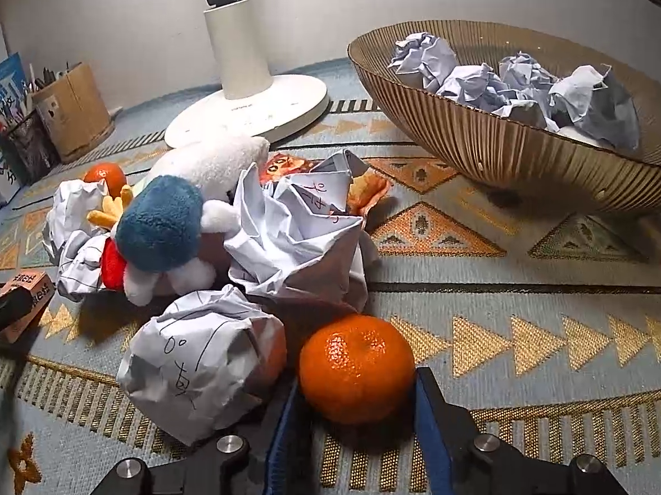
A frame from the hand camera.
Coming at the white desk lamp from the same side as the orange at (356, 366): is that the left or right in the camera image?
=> Right.
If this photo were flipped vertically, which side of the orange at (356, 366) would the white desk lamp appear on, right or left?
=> Left.
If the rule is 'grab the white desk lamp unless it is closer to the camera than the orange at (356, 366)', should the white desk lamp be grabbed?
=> Yes.
